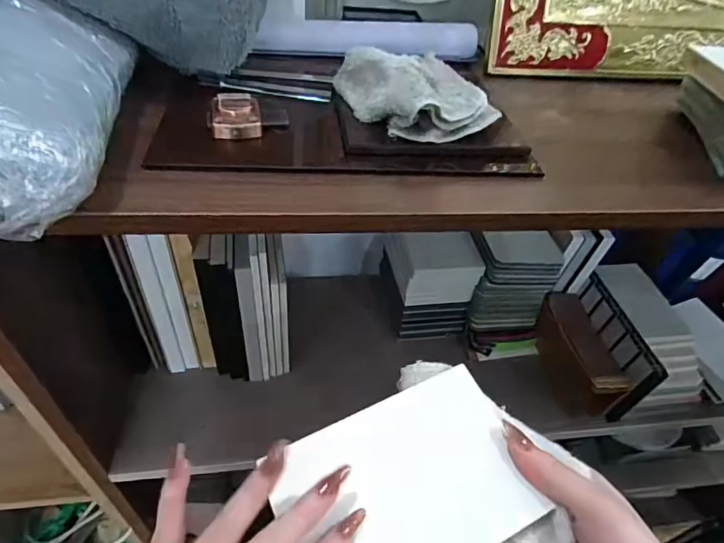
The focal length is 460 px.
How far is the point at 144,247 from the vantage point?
0.478m

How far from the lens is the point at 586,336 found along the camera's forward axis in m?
0.620

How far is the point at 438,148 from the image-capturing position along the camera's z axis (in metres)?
0.377

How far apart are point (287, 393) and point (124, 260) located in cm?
35.0

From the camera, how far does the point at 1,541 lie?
0.710 metres

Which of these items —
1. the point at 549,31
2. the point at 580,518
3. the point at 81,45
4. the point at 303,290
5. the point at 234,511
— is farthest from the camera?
the point at 303,290

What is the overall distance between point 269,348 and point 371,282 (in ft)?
0.799

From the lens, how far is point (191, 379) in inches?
25.70

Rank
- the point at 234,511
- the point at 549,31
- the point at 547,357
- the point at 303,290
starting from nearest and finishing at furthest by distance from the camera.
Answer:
the point at 234,511 → the point at 549,31 → the point at 547,357 → the point at 303,290

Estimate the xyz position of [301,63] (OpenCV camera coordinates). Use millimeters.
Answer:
(-61, -211, 470)

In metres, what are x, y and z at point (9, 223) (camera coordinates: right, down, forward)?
(-0.186, -0.025, 0.245)

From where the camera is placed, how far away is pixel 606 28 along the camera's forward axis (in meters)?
0.503

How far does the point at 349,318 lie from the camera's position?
77.1cm

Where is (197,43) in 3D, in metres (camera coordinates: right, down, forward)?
(-0.136, -0.189, 0.384)

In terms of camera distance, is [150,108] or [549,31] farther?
[549,31]

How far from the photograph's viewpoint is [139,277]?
0.504m

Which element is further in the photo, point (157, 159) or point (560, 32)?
point (560, 32)

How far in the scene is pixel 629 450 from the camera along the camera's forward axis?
0.806 metres

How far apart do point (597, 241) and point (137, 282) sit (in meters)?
0.574

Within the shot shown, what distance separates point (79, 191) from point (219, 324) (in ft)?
1.009

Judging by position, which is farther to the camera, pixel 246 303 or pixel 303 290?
pixel 303 290

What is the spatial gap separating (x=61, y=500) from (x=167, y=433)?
0.209 metres

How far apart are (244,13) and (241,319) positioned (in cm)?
31.2
